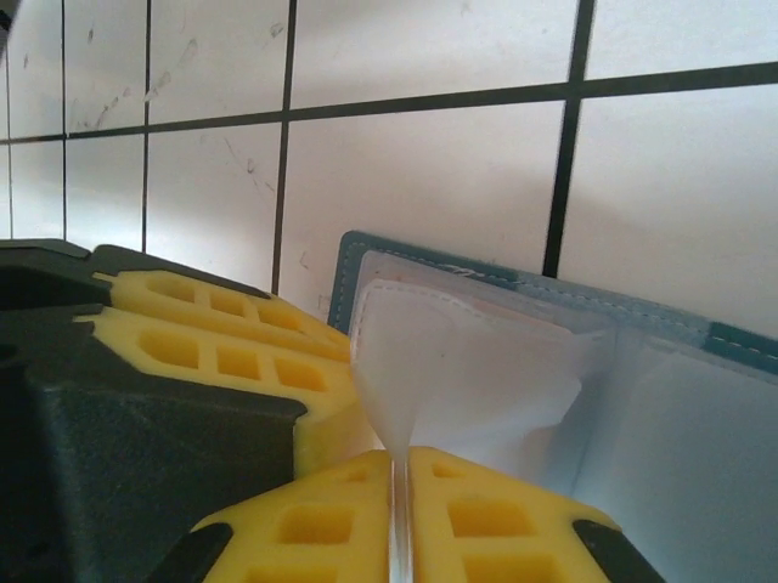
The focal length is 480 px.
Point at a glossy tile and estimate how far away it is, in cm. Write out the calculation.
Location: (671, 225)
Opposite edges: (668, 94), (668, 304)
Span in pixels = 304 - 94 = 210 px
Physical span ≈ 4.4 cm
Depth = focal length * physical span / span in pixels = 480 * 4.4 / 210 = 10.1 cm
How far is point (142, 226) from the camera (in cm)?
23.5
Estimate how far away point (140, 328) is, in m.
0.080
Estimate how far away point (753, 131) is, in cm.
9.1
